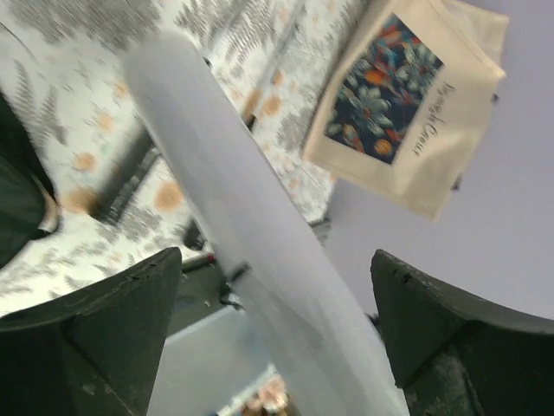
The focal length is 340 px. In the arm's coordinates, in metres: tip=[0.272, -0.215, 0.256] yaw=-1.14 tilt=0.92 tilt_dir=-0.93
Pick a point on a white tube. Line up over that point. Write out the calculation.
White tube: pixel (327, 353)
Going straight down, the gripper lands at: (31, 110)
Error right in the image ≈ 0.005 m
Error up in the image ≈ -0.057 m
Image right, in the arm's axes = (cos(yaw), sin(yaw)) = (cos(-1.14), sin(-1.14)) = (0.418, -0.909)
Image up, in the arm's axes = (-sin(yaw), cos(yaw)) = (0.909, 0.418)
Move = error right · image right + error up · image up = 0.005 · (0.418, -0.909) + (-0.057) · (0.909, 0.418) = (-0.050, -0.028) m
Goal = tip + move = (0.272, -0.215) + (-0.050, -0.028) = (0.222, -0.243) m
Distance to move = √((-0.050)² + (-0.028)²) = 0.057 m
Lined up before moving (within 0.02 m)? 0.057 ≥ 0.02, so no
